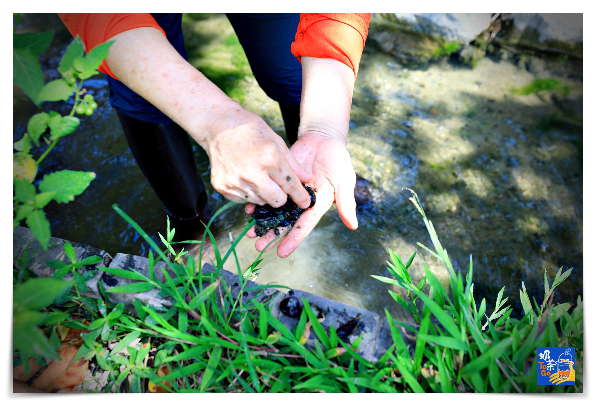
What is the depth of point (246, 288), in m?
0.431
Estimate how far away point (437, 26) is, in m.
1.039
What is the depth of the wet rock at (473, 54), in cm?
104.4
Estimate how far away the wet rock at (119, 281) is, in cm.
42.4
